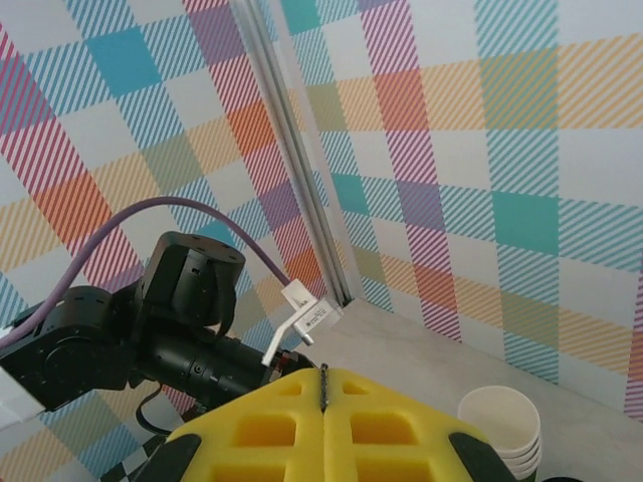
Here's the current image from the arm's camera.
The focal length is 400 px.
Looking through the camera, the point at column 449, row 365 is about 735 millimeters away.
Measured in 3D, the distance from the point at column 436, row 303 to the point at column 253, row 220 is 406 millimeters.
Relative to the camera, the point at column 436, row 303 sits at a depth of 768 millimeters.
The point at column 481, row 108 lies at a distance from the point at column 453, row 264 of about 276 millimeters.
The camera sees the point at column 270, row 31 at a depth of 732 millimeters.
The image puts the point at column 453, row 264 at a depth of 680 millimeters.
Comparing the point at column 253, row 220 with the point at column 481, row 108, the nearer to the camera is the point at column 481, row 108.
